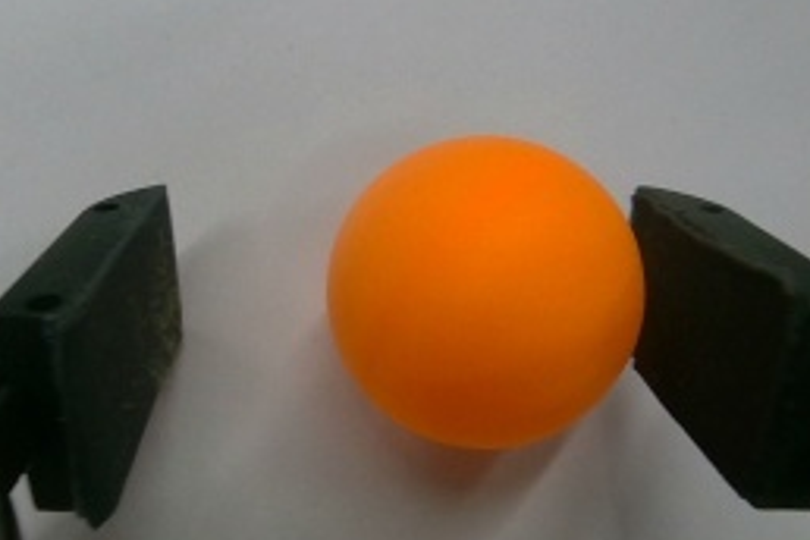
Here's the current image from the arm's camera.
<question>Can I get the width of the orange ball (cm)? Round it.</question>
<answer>4</answer>
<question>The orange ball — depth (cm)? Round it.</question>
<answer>7</answer>
